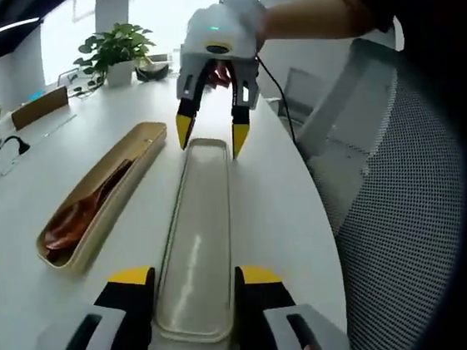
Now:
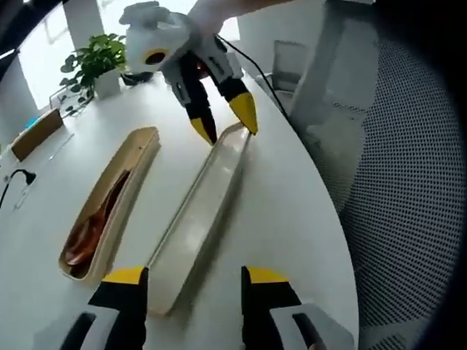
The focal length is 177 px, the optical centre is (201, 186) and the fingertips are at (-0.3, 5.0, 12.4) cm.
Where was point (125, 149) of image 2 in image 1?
[130, 138]
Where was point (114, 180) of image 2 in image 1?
[113, 168]
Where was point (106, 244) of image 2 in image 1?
[94, 233]
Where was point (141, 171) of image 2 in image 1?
[144, 164]
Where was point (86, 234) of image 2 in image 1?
[73, 217]
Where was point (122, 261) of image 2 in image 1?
[109, 255]
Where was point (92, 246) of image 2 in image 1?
[78, 232]
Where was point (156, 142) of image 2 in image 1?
[162, 139]
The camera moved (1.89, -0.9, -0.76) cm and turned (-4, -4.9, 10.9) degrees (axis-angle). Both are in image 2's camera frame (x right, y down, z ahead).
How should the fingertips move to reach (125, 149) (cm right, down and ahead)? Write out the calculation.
In image 1: (130, 138)
Lens distortion: small
Corrected for the turn = (130, 138) rotated by (4, 4.9, -10.9) degrees = (137, 139)
Parallax in x = 137 - 125 = 12 px
Pixels from centre = 137 - 201 = -64 px
Depth = (focal length × move right - pixels from centre × move ahead) / parallax = (177 × 1.89 - (-64) × (-0.76)) / 12 = (334.53 - 48.64) / 12 = 285.89 / 12 = 23.8 cm
Right of the camera ≈ -11.1 cm
Down from the camera ≈ -5.5 cm
From the fingertips = (right, down, depth) - fingertips = (-11.1, -5.5, 23.8) - (-0.3, 5.0, 12.4) = (-10.8, -10.5, 11.4) cm
Between the fingers? no
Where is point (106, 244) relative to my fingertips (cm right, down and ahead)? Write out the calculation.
In image 1: (94, 233)
Lens distortion: noticeable, but triangulation still works here
Corrected for the turn = (94, 233) rotated by (4, 4.9, -10.9) degrees = (124, 235)
Parallax in x = 124 - 106 = 18 px
Pixels from centre = 124 - 201 = -77 px
Depth = (focal length × move right - pixels from centre × move ahead) / parallax = (177 × 1.89 - (-77) × (-0.76)) / 18 = (334.53 - 58.52) / 18 = 276.01 / 18 = 15.3 cm
Right of the camera ≈ -9.6 cm
Down from the camera ≈ 5.9 cm
From the fingertips = (right, down, depth) - fingertips = (-9.6, 5.9, 15.3) - (-0.3, 5.0, 12.4) = (-9.3, 0.9, 2.9) cm
Between the fingers? no
